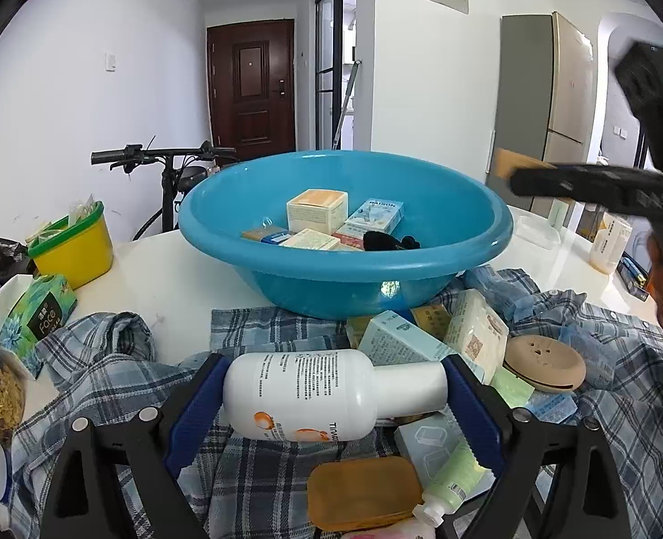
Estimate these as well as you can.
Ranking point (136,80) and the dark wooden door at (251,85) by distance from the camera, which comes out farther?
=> The dark wooden door at (251,85).
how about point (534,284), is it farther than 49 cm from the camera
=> nope
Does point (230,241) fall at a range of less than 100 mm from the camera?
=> nope
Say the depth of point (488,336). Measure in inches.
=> Roughly 6.9 in.
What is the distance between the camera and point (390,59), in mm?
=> Somewhere near 1154 mm.
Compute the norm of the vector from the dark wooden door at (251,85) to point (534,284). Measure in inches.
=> That's roughly 160.1 in.
